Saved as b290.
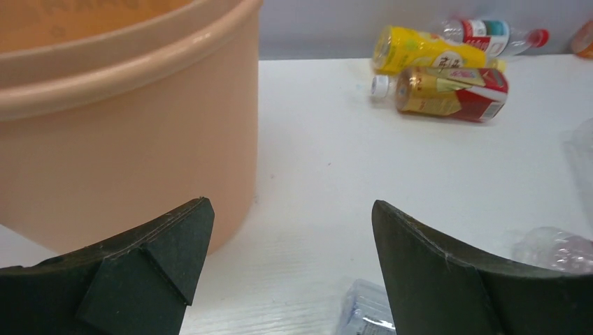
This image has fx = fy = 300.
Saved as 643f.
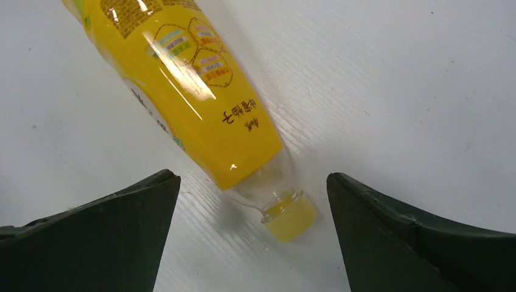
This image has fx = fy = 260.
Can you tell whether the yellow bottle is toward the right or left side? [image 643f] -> left
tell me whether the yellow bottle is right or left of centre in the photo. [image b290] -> right
